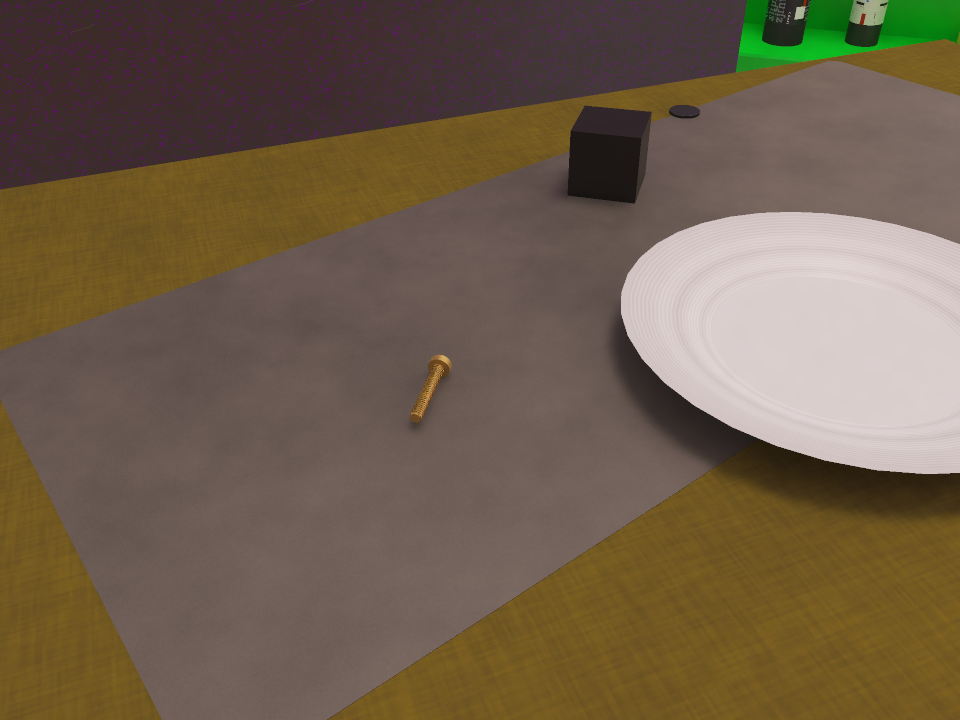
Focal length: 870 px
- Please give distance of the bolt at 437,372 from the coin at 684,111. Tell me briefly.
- Roughly 332 millimetres.
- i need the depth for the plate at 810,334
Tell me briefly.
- The plate at 810,334 sits about 380 millimetres away.
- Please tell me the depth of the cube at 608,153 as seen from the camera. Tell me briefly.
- 477 millimetres from the camera.
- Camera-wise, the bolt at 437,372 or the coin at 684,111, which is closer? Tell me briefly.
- It looks like the bolt is nearer.
